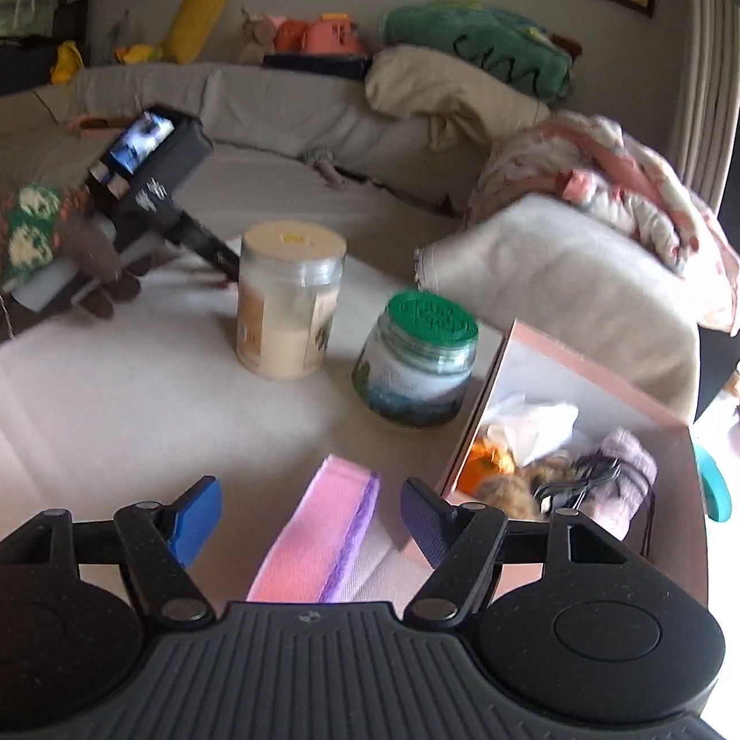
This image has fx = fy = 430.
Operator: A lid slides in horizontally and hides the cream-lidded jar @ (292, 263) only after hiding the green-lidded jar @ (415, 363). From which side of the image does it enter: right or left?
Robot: right
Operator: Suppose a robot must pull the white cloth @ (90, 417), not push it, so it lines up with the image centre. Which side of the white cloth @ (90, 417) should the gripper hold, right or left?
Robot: right
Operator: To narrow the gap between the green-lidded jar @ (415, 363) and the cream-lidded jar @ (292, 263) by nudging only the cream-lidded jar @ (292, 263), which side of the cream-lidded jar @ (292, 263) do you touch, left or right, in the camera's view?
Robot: left
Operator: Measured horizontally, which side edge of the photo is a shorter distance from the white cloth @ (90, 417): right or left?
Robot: left
